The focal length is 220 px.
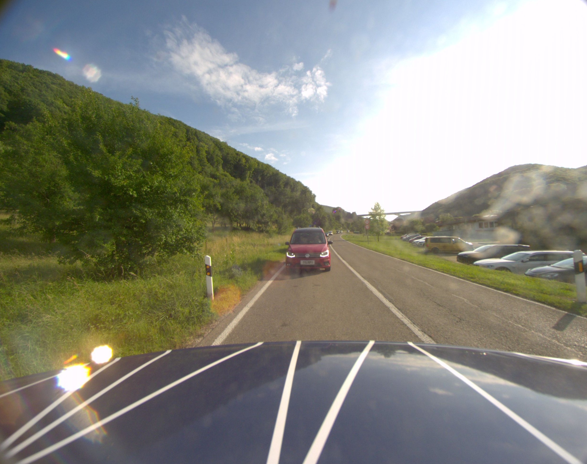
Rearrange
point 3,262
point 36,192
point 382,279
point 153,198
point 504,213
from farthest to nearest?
point 504,213, point 36,192, point 3,262, point 153,198, point 382,279

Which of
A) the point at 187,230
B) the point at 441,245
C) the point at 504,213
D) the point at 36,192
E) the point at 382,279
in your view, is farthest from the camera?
the point at 504,213

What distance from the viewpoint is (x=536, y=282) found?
25.9 ft

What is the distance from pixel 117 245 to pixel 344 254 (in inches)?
508

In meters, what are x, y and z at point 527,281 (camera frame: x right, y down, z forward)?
(9.09, 1.91, 8.16)

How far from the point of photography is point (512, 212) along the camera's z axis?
31910mm

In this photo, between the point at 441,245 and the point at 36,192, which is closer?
the point at 36,192

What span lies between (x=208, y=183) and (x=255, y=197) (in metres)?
8.08

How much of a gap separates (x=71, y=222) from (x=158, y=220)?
7.81ft

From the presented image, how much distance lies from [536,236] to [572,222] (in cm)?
295

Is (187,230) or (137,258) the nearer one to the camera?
(137,258)

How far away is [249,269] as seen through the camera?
867cm

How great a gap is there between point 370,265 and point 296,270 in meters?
4.52

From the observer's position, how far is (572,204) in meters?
21.9

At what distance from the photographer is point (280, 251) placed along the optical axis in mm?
17070

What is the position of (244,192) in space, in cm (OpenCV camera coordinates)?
(-802, -647, 3550)

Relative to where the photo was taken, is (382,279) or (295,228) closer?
(382,279)

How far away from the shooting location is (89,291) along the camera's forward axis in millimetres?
6157

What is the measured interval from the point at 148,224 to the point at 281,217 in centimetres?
3383

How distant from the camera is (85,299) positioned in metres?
5.31

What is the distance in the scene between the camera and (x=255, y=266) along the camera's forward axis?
9208mm

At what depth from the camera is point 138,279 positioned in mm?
8244

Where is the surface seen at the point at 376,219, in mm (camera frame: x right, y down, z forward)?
(16163, -2451, 41505)
